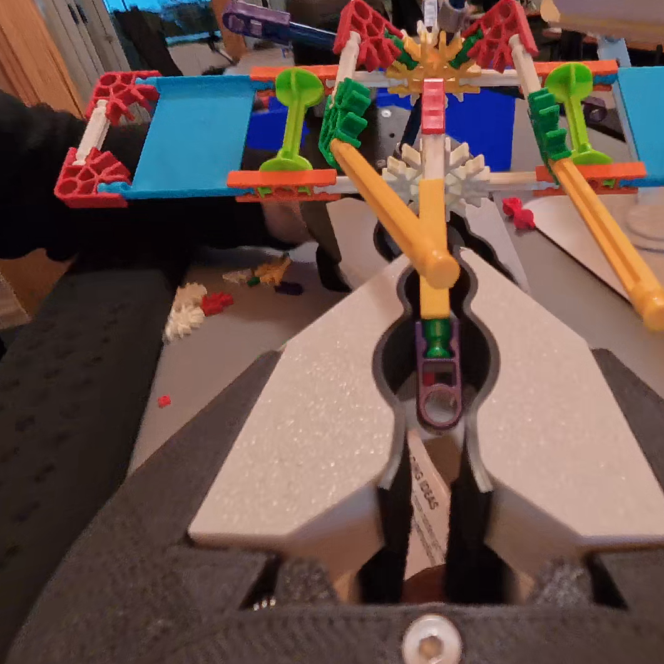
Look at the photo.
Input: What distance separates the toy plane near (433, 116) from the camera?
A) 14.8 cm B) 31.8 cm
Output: A
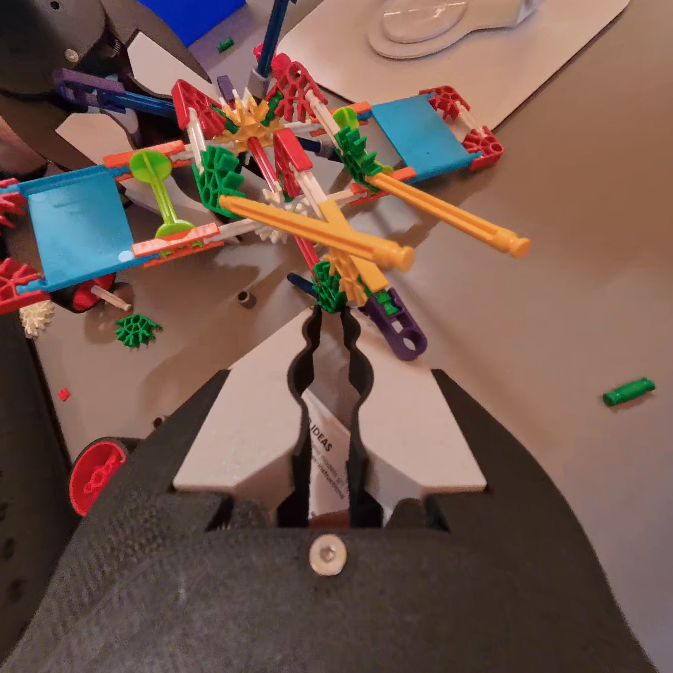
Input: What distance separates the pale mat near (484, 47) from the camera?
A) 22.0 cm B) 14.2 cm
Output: A
